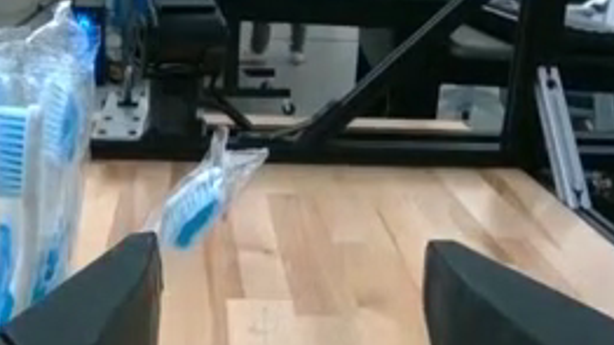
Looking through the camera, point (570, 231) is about 0.512 meters away.
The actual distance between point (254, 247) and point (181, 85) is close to 0.271 meters.
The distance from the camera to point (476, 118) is 0.736 meters.
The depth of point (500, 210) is 0.537 meters.
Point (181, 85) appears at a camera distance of 0.693 meters.
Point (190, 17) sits 0.677 meters from the camera.
